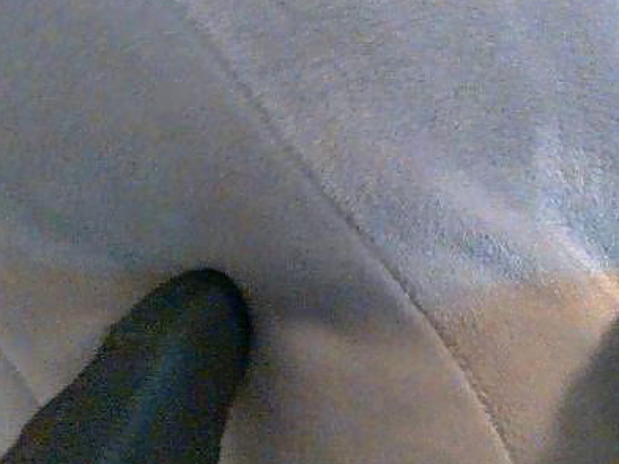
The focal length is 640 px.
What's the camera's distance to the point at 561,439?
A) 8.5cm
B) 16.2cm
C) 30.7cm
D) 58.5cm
A
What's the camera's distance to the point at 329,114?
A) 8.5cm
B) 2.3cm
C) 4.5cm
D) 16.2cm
A
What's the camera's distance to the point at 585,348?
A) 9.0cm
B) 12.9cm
A
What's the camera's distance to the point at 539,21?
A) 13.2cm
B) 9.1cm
B
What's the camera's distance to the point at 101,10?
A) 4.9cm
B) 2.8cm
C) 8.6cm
C
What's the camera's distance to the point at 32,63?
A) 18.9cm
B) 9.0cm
B
